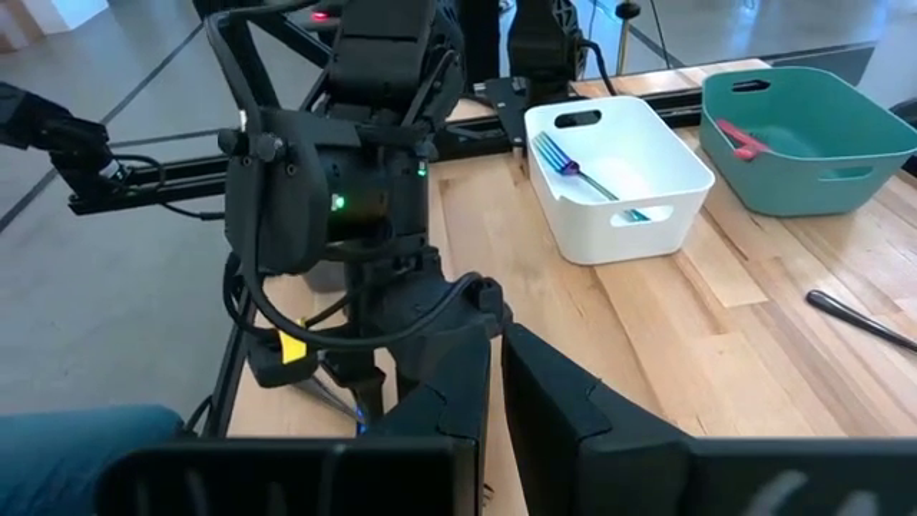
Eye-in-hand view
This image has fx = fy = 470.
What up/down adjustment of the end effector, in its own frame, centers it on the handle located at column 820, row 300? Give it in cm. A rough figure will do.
down by 12
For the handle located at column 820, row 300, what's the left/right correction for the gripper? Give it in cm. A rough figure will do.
right by 31
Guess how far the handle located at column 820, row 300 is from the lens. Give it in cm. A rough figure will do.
40
